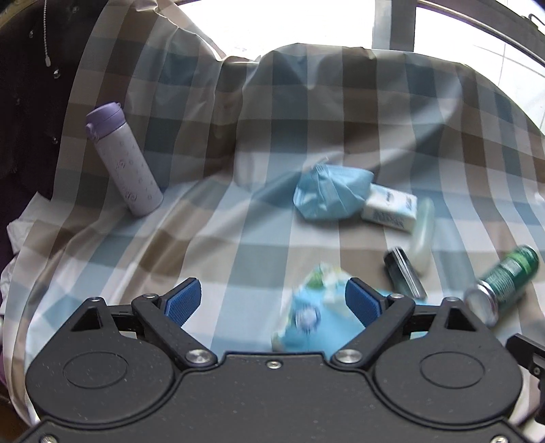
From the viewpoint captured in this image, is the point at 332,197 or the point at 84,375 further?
the point at 332,197

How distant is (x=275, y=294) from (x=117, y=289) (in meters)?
0.185

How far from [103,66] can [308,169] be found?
0.394 meters

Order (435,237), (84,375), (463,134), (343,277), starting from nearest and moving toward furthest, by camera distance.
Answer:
1. (84,375)
2. (343,277)
3. (435,237)
4. (463,134)

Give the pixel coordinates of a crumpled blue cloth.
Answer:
(331,196)

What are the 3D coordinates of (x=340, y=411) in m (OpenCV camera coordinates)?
(0.014, 0.039, 0.040)

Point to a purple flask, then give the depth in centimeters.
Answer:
(124,163), 31.9 centimeters

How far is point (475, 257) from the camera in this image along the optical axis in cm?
26.4

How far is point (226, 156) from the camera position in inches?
16.67

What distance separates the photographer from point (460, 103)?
0.342 meters

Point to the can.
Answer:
(504, 282)

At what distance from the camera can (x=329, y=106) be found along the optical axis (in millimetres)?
388

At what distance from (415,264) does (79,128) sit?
1.821 feet

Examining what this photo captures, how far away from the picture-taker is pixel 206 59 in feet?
1.194

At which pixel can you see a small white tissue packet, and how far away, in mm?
[389, 207], 305 mm

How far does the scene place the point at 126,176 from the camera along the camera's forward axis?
330 millimetres

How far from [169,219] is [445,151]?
0.464 meters

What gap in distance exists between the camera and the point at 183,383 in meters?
0.047

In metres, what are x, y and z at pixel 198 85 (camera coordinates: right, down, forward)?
(-0.128, -0.233, 0.375)

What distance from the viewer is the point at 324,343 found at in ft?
0.579

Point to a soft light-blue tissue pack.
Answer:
(307, 317)

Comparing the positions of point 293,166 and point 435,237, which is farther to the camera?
point 293,166
